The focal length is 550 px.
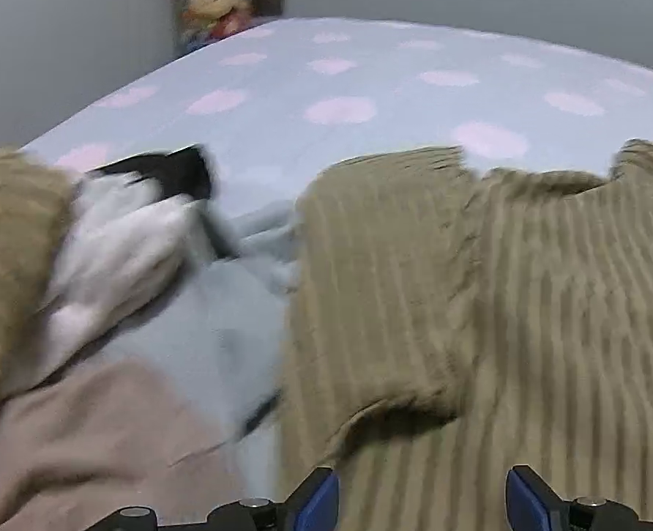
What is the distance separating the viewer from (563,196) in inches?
14.47

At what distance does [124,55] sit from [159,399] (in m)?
1.732

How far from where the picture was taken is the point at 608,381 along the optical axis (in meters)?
0.222

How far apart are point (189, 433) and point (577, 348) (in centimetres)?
18.0

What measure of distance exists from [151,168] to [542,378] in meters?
0.302

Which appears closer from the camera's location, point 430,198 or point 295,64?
point 430,198

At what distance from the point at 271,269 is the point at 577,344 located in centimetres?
15.1

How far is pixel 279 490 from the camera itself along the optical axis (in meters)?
0.182

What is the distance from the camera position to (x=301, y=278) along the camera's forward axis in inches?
9.25

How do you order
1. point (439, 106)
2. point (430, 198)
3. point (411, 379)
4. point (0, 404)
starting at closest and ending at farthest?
1. point (0, 404)
2. point (411, 379)
3. point (430, 198)
4. point (439, 106)

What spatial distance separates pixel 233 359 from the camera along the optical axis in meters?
0.212

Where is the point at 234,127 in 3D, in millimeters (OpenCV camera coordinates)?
(-98, -143, 539)

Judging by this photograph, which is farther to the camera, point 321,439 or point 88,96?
point 88,96

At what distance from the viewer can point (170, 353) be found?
0.210m

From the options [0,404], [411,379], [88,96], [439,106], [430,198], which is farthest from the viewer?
[88,96]

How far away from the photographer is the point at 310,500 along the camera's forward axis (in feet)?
0.343

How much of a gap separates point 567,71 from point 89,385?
0.773 metres

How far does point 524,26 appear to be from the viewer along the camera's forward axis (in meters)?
1.435

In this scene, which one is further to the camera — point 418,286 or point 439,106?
point 439,106

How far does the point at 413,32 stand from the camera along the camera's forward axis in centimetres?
87.0

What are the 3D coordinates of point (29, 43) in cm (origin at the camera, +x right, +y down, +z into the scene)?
(-85.4, -63.8, 124.9)

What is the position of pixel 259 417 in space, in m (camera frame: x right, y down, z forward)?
(-0.027, 0.058, 0.203)
